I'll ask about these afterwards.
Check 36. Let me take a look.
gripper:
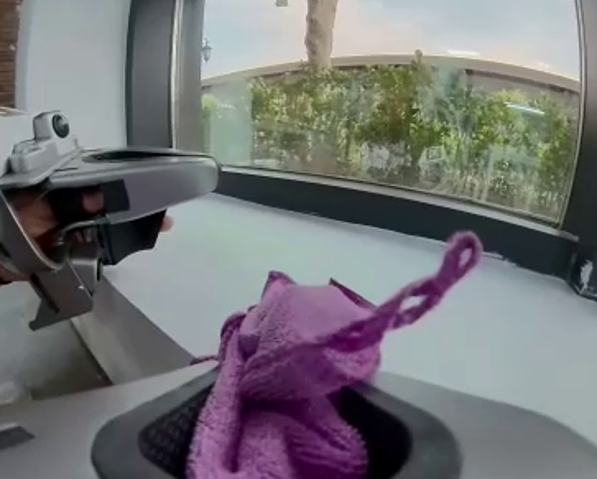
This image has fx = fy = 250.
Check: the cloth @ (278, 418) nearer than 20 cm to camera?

Yes.

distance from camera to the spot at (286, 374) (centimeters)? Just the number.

7.3

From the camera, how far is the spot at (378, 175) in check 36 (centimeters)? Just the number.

41.0

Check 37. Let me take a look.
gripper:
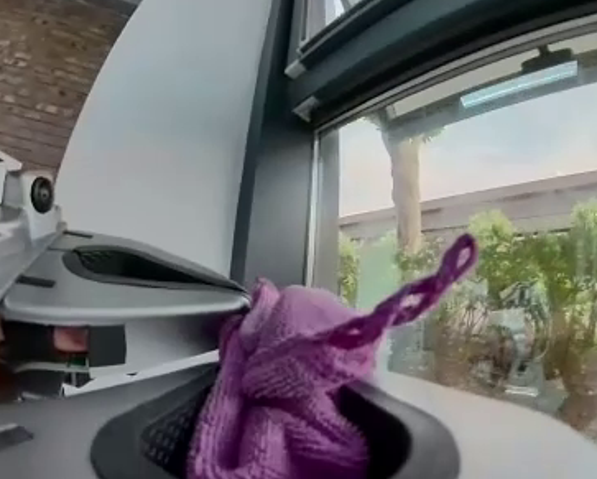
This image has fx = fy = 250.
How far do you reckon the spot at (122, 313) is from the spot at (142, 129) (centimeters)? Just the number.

29.0

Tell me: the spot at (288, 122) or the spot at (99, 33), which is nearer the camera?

spot at (288, 122)

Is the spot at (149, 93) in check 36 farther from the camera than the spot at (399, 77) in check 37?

Yes.

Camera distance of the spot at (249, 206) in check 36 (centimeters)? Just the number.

41.7

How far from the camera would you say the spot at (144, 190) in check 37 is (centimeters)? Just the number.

27.5

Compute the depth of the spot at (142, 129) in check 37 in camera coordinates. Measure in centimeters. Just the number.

27.3

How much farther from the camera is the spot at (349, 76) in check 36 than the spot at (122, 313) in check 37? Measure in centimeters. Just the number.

30.1

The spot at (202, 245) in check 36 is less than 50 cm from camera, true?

Yes.

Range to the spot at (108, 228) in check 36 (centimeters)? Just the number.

15.6

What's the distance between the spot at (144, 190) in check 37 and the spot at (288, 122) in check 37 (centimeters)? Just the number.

24.9

